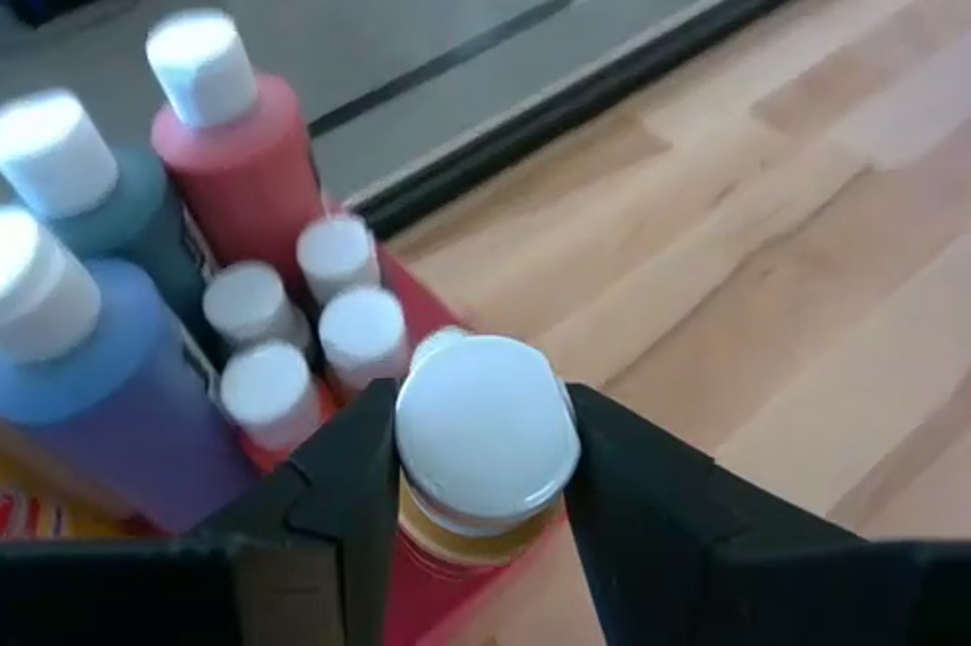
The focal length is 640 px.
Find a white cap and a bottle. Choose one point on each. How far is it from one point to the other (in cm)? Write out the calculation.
White cap: at (194, 48), depth: about 18.4 cm
Bottle: at (85, 373), depth: about 15.2 cm
Offset across the image: about 9.2 cm
Depth offset = 18.4 - 15.2 = 3.2 cm
Total distance = sqrt(offset across the image^2 + depth offset^2) = sqrt(9.2^2 + 3.2^2) = 9.7 cm
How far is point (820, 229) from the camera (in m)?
0.327
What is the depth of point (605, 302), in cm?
31.4
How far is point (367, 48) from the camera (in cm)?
193.1
